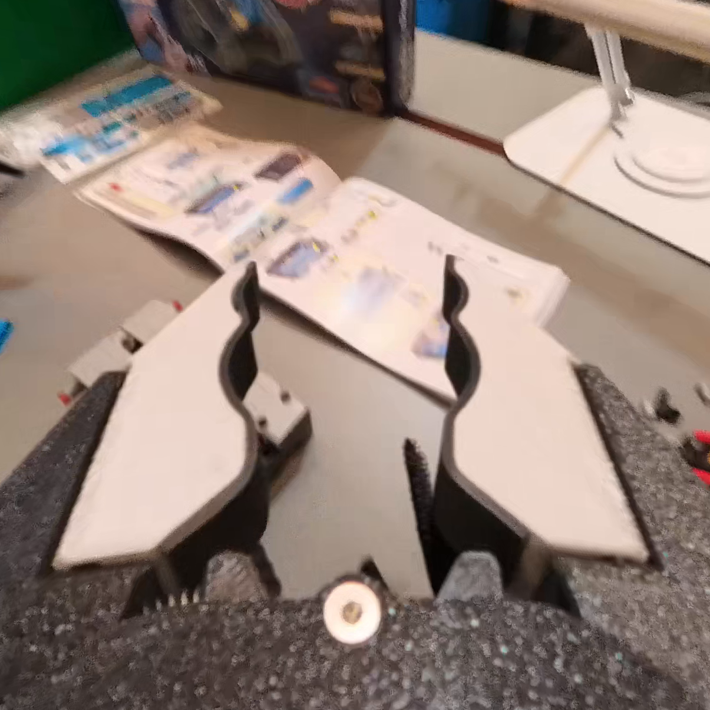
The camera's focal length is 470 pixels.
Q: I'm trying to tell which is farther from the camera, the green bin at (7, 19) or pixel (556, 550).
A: the green bin at (7, 19)
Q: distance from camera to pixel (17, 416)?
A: 10.6 inches
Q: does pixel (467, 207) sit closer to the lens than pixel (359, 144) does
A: yes
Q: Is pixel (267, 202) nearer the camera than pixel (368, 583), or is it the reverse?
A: pixel (368, 583)
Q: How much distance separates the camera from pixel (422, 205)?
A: 14.0 inches
